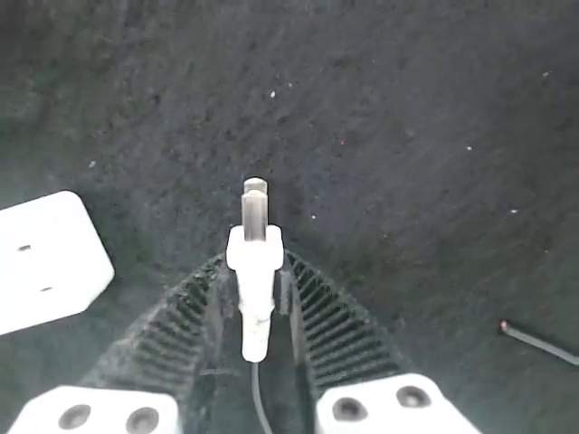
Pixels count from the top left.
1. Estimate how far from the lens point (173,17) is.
4 inches, roughly.
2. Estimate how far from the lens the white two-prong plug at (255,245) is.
4 inches, roughly.
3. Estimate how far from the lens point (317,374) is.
3 inches, roughly.
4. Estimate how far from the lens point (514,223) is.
5 inches, roughly.
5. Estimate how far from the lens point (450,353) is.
5 inches, roughly.
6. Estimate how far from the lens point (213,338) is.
4 inches, roughly.
